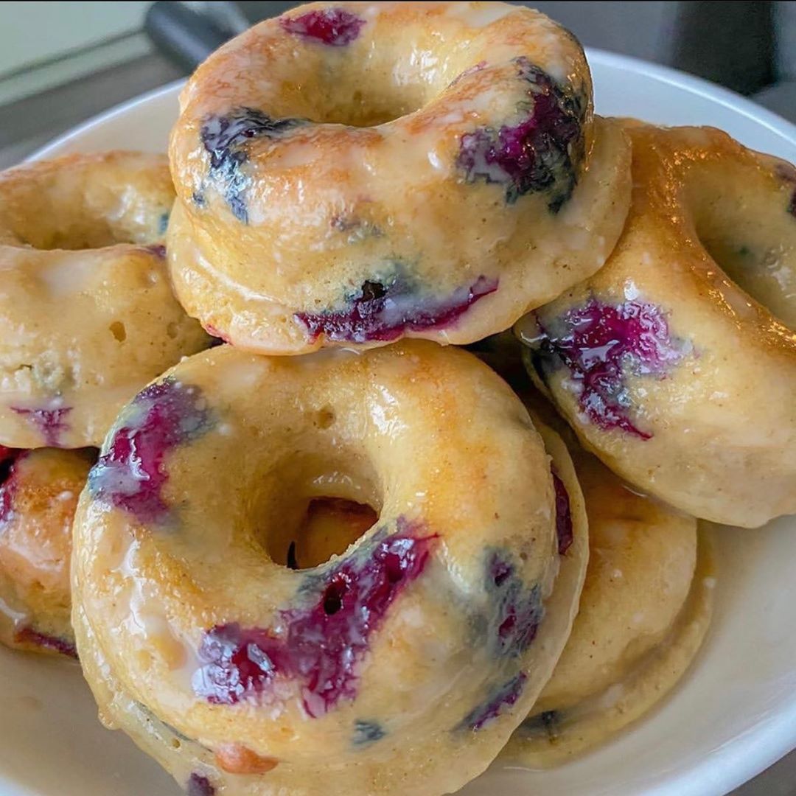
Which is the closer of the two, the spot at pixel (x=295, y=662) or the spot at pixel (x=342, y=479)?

When the spot at pixel (x=295, y=662) and the spot at pixel (x=342, y=479) are compared by distance to the camera, the closer is the spot at pixel (x=295, y=662).

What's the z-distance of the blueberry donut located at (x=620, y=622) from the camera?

The estimated depth of the blueberry donut located at (x=620, y=622) from the camera is 23.7 centimetres.

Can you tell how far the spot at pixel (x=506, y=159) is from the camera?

From the lens, the spot at pixel (x=506, y=159) is about 22.0 centimetres away.

